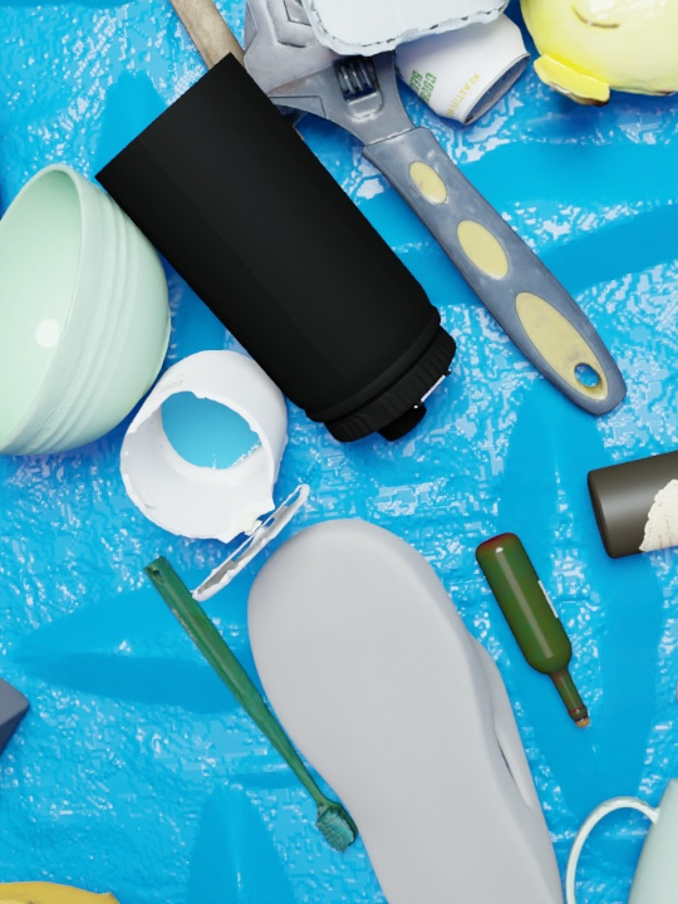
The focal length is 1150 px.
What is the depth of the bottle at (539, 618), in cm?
59.3
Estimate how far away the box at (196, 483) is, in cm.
55.9
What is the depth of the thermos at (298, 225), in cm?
56.2
